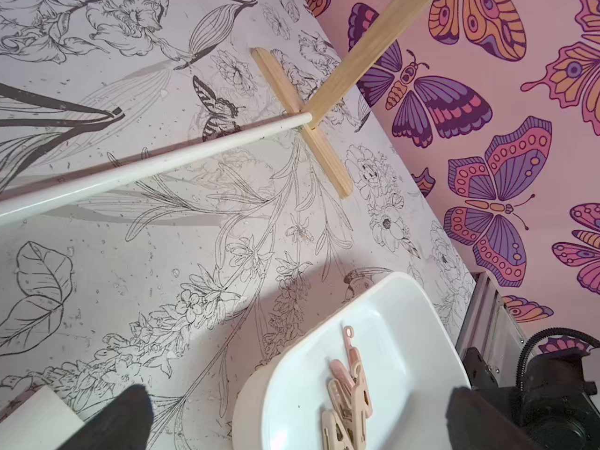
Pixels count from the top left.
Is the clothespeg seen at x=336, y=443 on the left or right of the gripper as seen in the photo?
Right

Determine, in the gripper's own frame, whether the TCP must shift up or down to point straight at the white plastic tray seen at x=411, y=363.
Down

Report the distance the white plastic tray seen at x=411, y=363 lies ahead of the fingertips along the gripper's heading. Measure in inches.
Roughly 7.7 in

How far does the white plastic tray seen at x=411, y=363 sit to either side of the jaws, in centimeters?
Right 12.8 cm

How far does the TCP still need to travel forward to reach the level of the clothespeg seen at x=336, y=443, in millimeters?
Roughly 96 mm

